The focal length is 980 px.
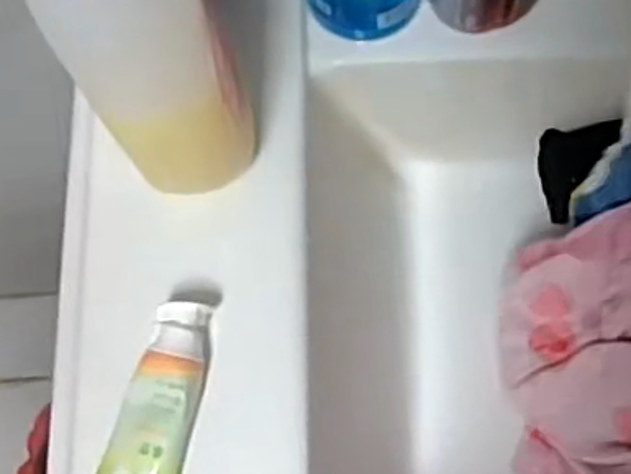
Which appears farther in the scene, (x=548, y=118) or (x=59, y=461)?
(x=548, y=118)

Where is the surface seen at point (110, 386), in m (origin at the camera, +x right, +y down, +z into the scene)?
(-0.103, 0.077, 0.520)

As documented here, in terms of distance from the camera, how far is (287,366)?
0.513 m

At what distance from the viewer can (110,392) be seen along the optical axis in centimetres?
51.9

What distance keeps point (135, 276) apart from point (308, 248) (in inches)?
3.65

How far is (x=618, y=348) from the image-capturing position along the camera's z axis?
22.42 inches

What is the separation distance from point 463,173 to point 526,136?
0.051m

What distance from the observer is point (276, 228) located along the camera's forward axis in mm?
539

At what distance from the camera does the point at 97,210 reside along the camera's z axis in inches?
21.54

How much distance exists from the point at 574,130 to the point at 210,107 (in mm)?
284

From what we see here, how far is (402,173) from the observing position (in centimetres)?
66.6

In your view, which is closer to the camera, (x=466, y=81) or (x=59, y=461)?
(x=59, y=461)

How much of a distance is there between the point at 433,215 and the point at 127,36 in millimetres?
302

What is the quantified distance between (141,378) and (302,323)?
85 mm

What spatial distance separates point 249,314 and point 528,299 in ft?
0.607

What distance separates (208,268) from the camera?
0.533m

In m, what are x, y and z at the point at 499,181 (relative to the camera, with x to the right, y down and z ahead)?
(0.127, -0.038, 0.661)

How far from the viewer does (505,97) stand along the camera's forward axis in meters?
0.631

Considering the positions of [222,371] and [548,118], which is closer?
[222,371]

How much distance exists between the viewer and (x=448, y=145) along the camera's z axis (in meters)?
0.659

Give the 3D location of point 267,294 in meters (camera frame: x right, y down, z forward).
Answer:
(-0.023, 0.031, 0.526)
